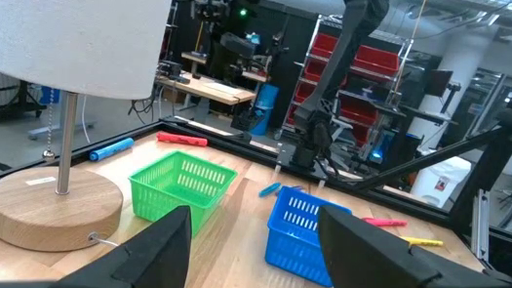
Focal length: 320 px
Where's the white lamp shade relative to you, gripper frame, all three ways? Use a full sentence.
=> The arm brings its fingertips to the white lamp shade by translating the gripper 14.2 cm to the left, 6.7 cm up and 18.5 cm forward.
